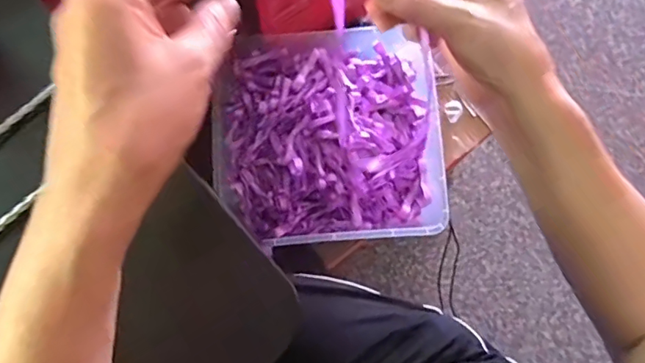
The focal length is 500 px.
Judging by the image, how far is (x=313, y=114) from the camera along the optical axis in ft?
2.208

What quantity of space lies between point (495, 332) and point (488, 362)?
58.1 cm

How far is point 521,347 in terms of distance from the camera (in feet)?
3.416

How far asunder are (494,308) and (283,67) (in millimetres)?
685

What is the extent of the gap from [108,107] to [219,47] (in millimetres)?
62

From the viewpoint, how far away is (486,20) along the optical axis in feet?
1.013

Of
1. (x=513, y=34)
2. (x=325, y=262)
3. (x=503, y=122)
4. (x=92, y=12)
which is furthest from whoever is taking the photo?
(x=325, y=262)

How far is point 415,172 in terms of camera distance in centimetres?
71.4

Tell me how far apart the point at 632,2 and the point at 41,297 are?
1.399 m

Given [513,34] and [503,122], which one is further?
[503,122]

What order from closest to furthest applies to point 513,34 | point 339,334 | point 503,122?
point 513,34, point 503,122, point 339,334

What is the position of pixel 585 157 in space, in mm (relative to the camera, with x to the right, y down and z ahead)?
(177, -16, 339)

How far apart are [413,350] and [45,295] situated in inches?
15.80

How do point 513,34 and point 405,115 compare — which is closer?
point 513,34

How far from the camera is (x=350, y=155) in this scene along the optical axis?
665mm

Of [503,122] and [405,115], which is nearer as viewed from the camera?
[503,122]

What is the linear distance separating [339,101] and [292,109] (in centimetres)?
6.6

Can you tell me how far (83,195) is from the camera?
0.639ft

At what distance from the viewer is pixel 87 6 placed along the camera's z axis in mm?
196

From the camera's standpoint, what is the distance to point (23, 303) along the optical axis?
193mm

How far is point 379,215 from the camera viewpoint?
0.697 meters

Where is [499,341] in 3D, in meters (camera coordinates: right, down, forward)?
(0.366, 0.330, 1.038)

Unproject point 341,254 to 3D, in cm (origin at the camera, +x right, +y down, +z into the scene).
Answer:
(3.4, 12.8, 88.3)
